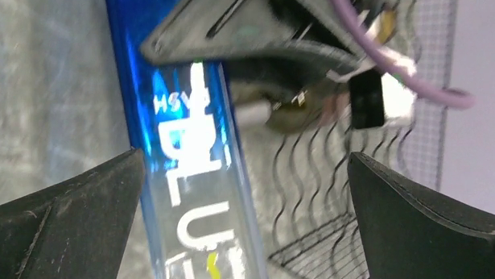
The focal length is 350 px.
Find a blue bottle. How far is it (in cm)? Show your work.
Pixel: (197, 204)
Endpoints: (128, 128), (230, 109)
Size in pixels = √((230 - 128)² + (128 - 109)²) = 104 px
Physical size ≈ 5.5 cm
Distance = focal length · physical size / size in pixels = 350 · 5.5 / 104 = 18.5 cm
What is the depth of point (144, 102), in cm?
18.5
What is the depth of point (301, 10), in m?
0.20
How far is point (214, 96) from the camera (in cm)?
19.5
